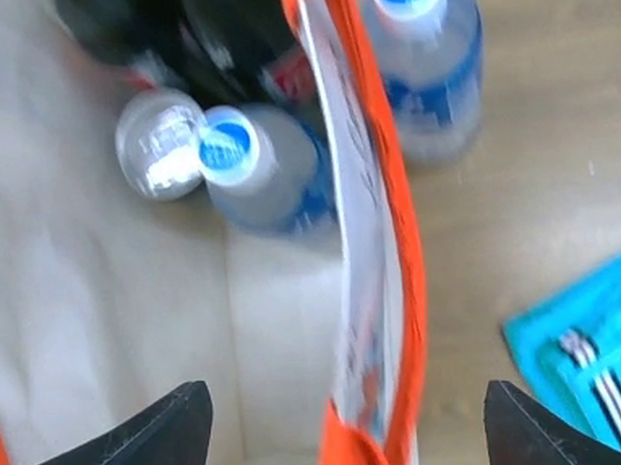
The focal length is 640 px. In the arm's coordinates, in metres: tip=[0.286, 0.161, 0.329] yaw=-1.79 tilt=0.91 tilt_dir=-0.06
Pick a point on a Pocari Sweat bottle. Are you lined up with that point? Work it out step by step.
Pocari Sweat bottle: pixel (263, 159)
Where the gripper would land if it went straight down: (414, 364)
Error right in the picture ~ -0.063 m
Error up in the picture ~ 0.088 m
Picture right, in the arm's axes = (cos(yaw), sin(yaw)) = (cos(-1.79), sin(-1.79)) = (-0.217, -0.976)
Picture up, in the arm's axes = (-sin(yaw), cos(yaw)) = (0.976, -0.217)
Move = error right * picture right + error up * picture up = -0.063 * (-0.217, -0.976) + 0.088 * (0.976, -0.217) = (0.100, 0.042) m
New position = tip + move = (0.286, 0.161) + (0.100, 0.042) = (0.386, 0.203) m
Length of the move = sqrt(0.100**2 + 0.042**2) = 0.108 m
Lined up (within 0.02 m)? 0.108 >= 0.02, so no
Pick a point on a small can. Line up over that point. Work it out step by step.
Small can: pixel (156, 138)
Where the gripper would land if it went straight down: (414, 364)
Error right in the picture ~ -0.142 m
Error up in the picture ~ 0.118 m
Picture right, in the arm's axes = (cos(yaw), sin(yaw)) = (cos(-1.79), sin(-1.79)) = (-0.217, -0.976)
Picture up, in the arm's axes = (-sin(yaw), cos(yaw)) = (0.976, -0.217)
Move = error right * picture right + error up * picture up = -0.142 * (-0.217, -0.976) + 0.118 * (0.976, -0.217) = (0.146, 0.113) m
New position = tip + move = (0.286, 0.161) + (0.146, 0.113) = (0.432, 0.274) m
Length of the move = sqrt(0.146**2 + 0.113**2) = 0.185 m
Lined up before moving (within 0.02 m)? 0.185 >= 0.02, so no
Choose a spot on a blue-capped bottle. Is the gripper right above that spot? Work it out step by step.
Blue-capped bottle: pixel (422, 17)
Where the gripper would land if it went straight down: (414, 364)
Error right in the picture ~ 0.007 m
Error up in the picture ~ 0.142 m
Picture right, in the arm's axes = (cos(yaw), sin(yaw)) = (cos(-1.79), sin(-1.79)) = (-0.217, -0.976)
Picture up, in the arm's axes = (-sin(yaw), cos(yaw)) = (0.976, -0.217)
Move = error right * picture right + error up * picture up = 0.007 * (-0.217, -0.976) + 0.142 * (0.976, -0.217) = (0.137, -0.038) m
New position = tip + move = (0.286, 0.161) + (0.137, -0.038) = (0.423, 0.123) m
Length of the move = sqrt(0.137**2 + (-0.038)**2) = 0.142 m
Lined up (within 0.02 m)? 0.142 >= 0.02, so no
